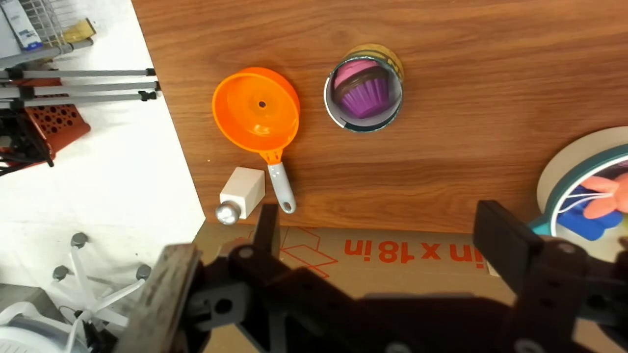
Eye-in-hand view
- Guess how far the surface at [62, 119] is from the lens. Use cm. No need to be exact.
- 133 centimetres from the camera.
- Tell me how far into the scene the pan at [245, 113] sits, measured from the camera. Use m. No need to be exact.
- Roughly 0.39 metres.
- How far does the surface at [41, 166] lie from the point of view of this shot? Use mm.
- It's about 1595 millimetres away.
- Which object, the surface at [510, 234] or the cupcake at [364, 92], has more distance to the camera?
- The cupcake at [364, 92] is farther.
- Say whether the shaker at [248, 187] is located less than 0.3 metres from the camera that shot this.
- no
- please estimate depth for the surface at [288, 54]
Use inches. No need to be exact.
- 14 inches, roughly.
